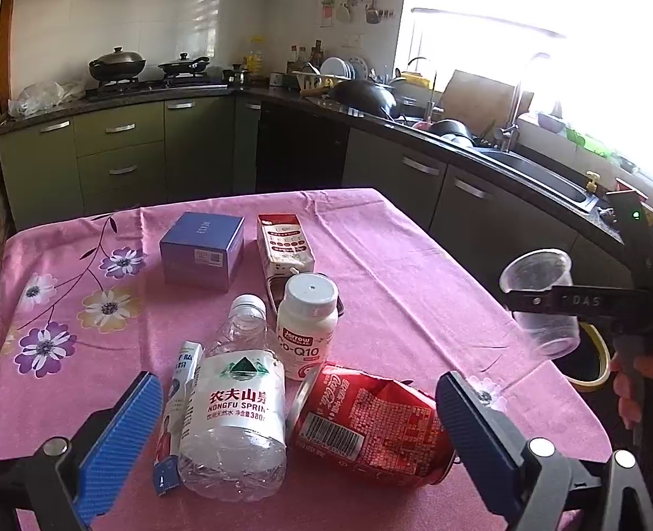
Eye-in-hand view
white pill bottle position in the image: (305,332)
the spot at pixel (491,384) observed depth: 0.303 m
